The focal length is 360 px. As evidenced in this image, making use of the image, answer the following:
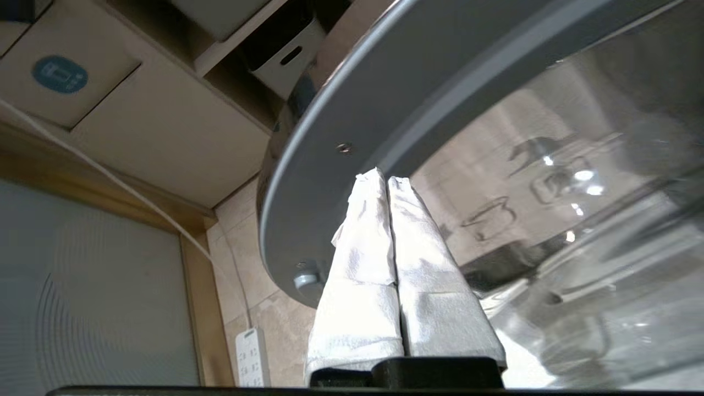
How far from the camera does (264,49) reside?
97.2 centimetres

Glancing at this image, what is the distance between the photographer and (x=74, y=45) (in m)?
0.822

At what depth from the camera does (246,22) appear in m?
0.874

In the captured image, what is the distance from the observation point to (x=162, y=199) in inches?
51.26

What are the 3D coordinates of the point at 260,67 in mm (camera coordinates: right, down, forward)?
(-247, -368, 974)

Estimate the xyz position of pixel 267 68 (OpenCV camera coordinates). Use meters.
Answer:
(-0.231, -0.368, 0.984)

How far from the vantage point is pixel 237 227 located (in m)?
1.373

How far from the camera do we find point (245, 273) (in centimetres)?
127.8

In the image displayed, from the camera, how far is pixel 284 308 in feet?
3.761

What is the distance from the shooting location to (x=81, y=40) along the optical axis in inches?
32.19

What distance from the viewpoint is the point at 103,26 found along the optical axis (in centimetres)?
80.9
